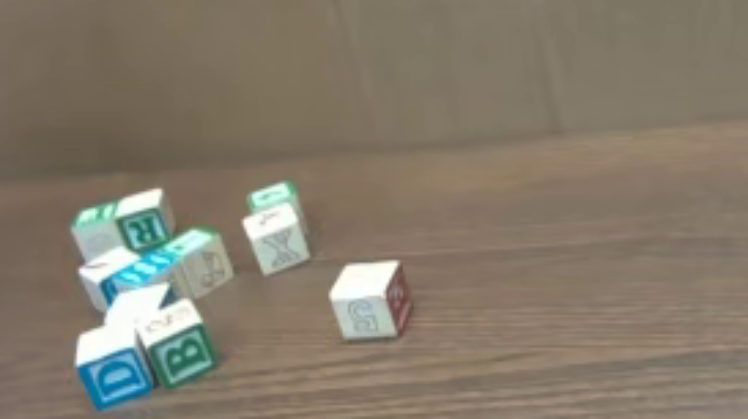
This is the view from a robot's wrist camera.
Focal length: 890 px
Take the T-lettered cube at [371, 291] as the reference point: in the frame, is the letter cube at [108, 354] up or down from it? Answer: Down
Is the T-lettered cube at [371, 291] too wide to be grasped by fingers that can open only to 8 centimeters? Yes or no? Answer: No
If the robot picked up the letter cube at [108, 354], would it need to carry it left or right to reach the T-lettered cube at [371, 291]? Answer: Right
